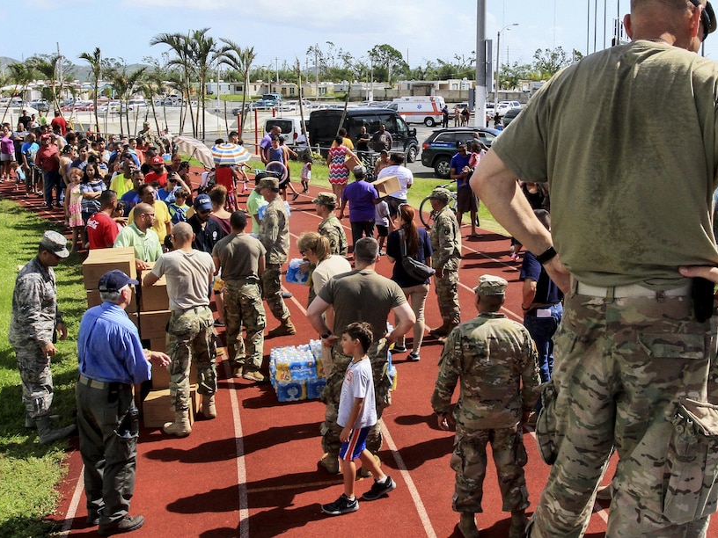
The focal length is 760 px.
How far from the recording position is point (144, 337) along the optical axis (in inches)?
351

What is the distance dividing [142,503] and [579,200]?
17.8 feet

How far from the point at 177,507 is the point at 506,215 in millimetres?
4921

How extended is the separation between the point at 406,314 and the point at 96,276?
3.80 meters

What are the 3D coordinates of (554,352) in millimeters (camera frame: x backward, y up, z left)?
(-3028, -333, -785)

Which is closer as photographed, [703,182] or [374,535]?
[703,182]

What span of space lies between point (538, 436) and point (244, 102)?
37528 millimetres

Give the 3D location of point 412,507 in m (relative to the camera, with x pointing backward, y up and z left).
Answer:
(-6.52, -2.05, -0.46)

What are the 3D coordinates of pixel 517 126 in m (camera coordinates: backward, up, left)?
(-2.88, 0.54, -0.60)

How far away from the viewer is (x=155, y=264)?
8376mm

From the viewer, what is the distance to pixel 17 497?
6.86 meters

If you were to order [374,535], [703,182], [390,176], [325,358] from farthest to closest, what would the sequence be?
[390,176]
[325,358]
[374,535]
[703,182]

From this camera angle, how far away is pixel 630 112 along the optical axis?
2528 mm

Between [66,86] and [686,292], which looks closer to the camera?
[686,292]

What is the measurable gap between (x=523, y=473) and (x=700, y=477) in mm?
3489

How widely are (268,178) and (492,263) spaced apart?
613 centimetres

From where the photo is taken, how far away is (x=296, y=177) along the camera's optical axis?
94.0 feet

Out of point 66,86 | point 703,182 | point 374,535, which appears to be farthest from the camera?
point 66,86

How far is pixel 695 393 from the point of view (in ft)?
8.39

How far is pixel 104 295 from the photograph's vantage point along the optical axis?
6.46m

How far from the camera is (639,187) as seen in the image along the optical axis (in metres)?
2.51

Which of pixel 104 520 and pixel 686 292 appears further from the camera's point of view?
pixel 104 520

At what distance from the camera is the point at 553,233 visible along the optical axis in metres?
2.90
